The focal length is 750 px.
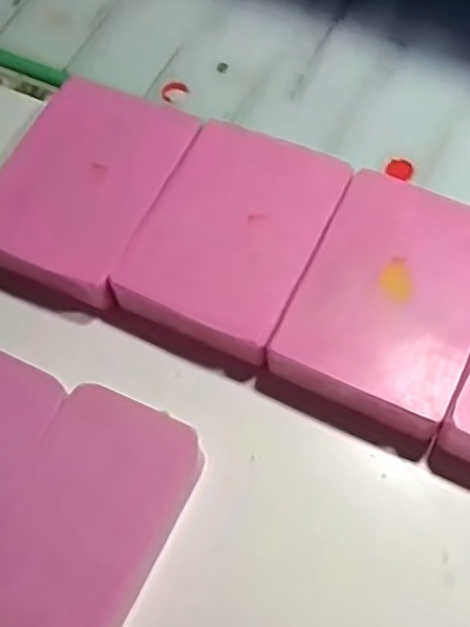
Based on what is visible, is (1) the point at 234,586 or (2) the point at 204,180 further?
(2) the point at 204,180

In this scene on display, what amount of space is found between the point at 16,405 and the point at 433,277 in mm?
138

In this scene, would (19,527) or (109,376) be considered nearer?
(19,527)

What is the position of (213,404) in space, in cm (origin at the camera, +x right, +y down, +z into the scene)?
(-0.7, 3.0, 24.7)

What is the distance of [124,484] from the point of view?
0.221 metres

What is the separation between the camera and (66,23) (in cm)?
31.7

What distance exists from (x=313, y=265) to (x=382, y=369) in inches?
1.61

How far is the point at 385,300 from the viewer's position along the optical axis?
24.0 centimetres

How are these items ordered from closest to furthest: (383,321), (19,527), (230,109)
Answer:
(19,527) → (383,321) → (230,109)

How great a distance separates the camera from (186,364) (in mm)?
256

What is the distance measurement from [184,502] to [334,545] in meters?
0.047

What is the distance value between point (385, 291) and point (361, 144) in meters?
0.068

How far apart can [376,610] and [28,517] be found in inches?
4.07

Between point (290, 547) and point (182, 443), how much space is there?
4.5 centimetres

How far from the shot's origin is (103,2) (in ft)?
1.057

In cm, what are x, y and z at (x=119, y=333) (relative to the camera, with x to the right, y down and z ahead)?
(-4.0, 0.7, 26.2)

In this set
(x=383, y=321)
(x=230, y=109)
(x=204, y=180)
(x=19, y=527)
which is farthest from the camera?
(x=230, y=109)

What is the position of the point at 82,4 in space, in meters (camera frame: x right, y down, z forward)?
(-0.066, -0.134, 0.322)

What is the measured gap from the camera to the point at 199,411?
0.247 meters

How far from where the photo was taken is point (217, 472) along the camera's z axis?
23.7cm

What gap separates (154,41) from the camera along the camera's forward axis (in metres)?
0.311

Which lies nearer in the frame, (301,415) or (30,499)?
(30,499)

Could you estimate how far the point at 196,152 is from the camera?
0.879ft
